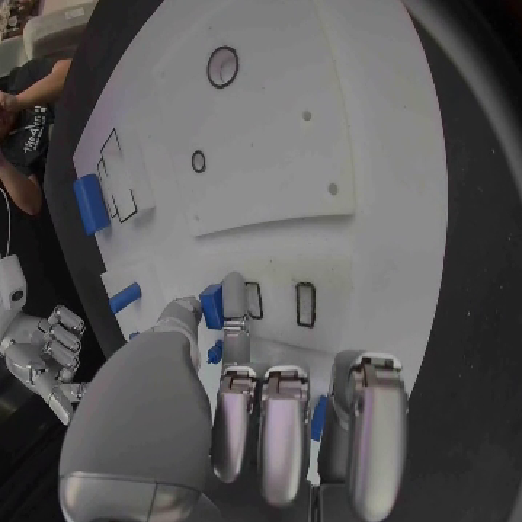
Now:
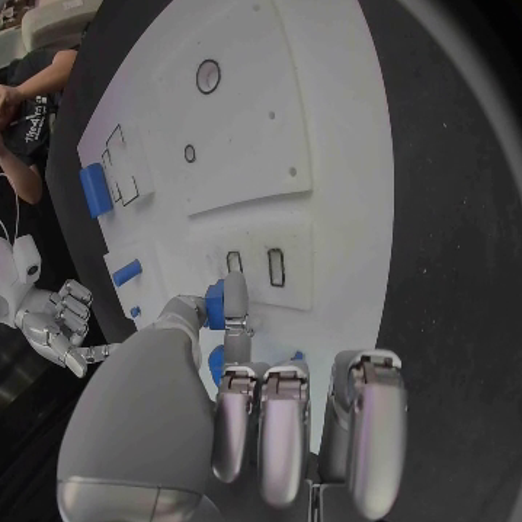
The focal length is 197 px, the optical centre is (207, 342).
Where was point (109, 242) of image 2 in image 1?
[107, 260]
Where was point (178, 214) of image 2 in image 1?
[183, 234]
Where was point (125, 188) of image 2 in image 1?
[122, 202]
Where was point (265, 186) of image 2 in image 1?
[296, 205]
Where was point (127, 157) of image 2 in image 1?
[124, 167]
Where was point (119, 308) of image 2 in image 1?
[119, 334]
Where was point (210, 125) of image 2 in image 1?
[224, 126]
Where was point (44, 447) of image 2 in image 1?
[42, 464]
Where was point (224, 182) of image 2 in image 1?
[243, 197]
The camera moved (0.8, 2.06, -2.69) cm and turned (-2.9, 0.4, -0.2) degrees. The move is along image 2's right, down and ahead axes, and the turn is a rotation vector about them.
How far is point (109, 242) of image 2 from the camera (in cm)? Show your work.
Match in image 1: (107, 260)
Lens distortion: too large to triangulate
Estimated depth ≈ 29.9 cm
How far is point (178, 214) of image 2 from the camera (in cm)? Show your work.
Match in image 1: (183, 234)
Lens distortion: too large to triangulate
Estimated depth ≈ 18.2 cm
